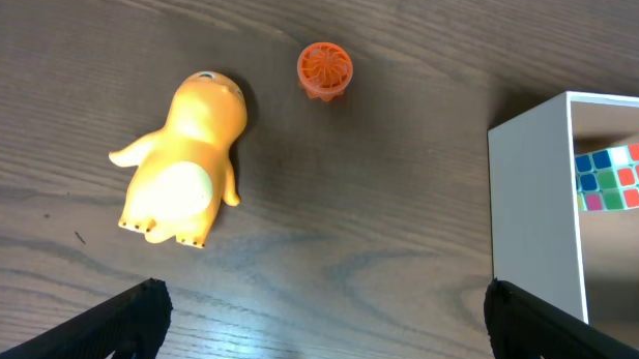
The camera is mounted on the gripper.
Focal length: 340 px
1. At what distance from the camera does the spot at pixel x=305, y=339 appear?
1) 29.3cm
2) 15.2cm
1
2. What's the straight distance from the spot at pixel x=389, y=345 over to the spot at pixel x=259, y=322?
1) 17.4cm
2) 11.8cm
2
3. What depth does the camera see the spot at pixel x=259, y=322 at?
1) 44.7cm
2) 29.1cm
2
